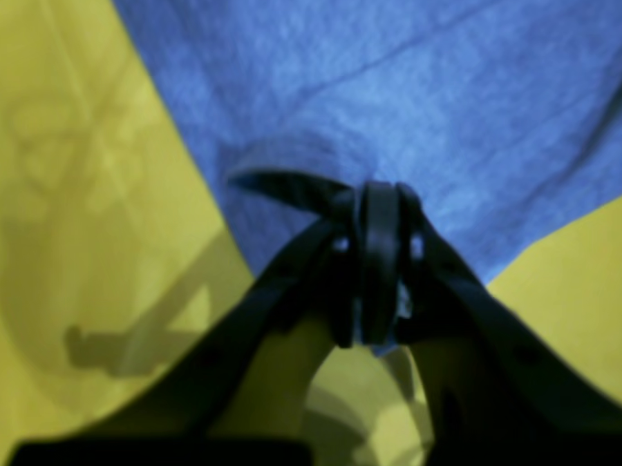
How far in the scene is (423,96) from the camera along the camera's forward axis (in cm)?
15.0

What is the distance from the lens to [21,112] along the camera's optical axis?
16.5 centimetres

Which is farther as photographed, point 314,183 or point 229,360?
point 314,183

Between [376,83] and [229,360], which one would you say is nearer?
[229,360]

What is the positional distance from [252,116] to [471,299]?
0.383 feet

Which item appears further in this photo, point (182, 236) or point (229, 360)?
point (182, 236)

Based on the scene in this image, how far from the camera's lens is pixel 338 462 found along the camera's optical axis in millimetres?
152

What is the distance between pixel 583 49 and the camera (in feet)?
0.468

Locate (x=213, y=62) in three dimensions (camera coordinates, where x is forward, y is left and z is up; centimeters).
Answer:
(15.7, 3.7, 6.7)

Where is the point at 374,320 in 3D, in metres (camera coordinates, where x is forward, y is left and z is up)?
(0.100, -0.018, -0.024)

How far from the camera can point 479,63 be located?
14.7 centimetres

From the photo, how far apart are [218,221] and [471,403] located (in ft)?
0.384

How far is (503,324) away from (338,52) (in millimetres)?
129

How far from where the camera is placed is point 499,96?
0.481ft

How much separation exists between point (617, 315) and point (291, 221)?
5.84 inches

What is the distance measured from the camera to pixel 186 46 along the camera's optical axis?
15.8 centimetres

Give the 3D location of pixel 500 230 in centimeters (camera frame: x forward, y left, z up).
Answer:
(14.9, -8.0, 0.1)

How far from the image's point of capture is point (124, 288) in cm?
16.2

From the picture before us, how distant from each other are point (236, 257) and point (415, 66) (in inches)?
4.19

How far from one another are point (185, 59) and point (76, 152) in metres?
0.057

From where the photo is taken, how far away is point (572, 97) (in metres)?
0.144
